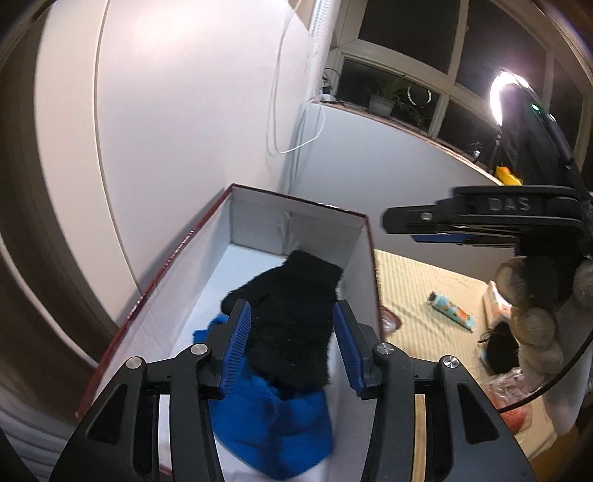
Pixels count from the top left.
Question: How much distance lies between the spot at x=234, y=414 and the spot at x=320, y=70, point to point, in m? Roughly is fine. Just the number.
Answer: 0.90

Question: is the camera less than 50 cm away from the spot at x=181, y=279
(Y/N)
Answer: Y.

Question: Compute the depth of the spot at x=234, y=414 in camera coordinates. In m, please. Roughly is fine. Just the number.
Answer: 0.14

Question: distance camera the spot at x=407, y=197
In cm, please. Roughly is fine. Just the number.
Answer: 67

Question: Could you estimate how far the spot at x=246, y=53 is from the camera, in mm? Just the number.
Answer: 187

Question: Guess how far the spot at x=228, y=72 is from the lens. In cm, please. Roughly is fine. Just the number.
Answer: 18

